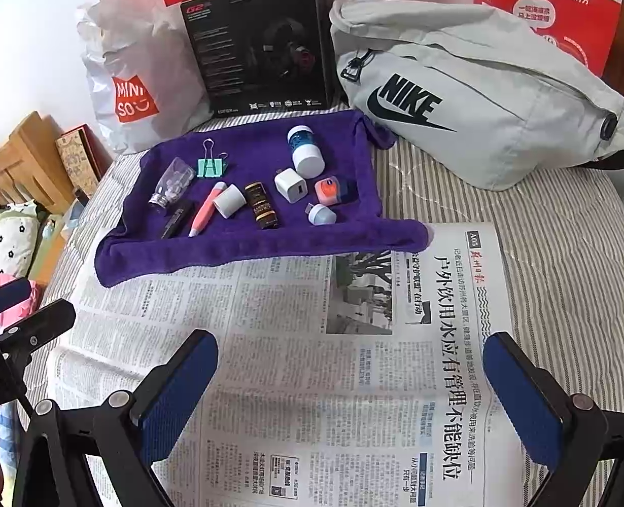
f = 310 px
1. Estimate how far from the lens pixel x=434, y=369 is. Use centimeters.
It's 23.8 centimeters away.
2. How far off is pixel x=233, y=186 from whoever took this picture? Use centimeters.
35.8 centimeters.
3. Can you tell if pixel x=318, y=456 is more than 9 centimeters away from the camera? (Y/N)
Y
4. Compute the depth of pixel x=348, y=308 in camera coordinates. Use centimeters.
Maybe 28.9 centimeters.
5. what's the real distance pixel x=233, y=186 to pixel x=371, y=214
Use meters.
Around 0.171 meters, point to point.
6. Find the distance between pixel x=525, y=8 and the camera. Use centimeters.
About 24.6 centimeters from the camera.
